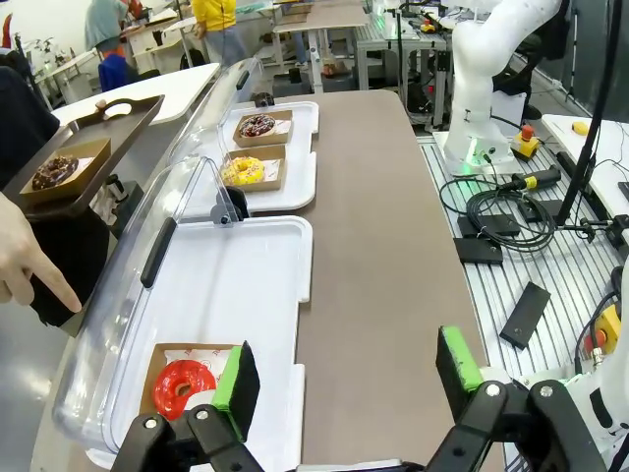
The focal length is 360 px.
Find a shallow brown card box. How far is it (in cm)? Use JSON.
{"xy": [269, 152], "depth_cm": 79.4}
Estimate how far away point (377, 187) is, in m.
0.697
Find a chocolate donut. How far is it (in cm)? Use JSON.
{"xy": [257, 125], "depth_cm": 85.8}
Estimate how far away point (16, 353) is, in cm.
145.8
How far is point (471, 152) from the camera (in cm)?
91.9
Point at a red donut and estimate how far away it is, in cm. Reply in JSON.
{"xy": [182, 379], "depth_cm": 42.1}
